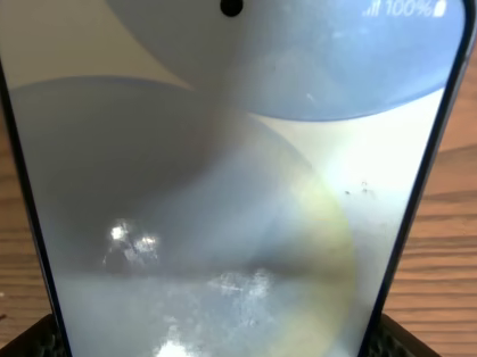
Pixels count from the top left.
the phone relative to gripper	0.5 centimeters to the right, 5.7 centimeters up, 0.7 centimeters back
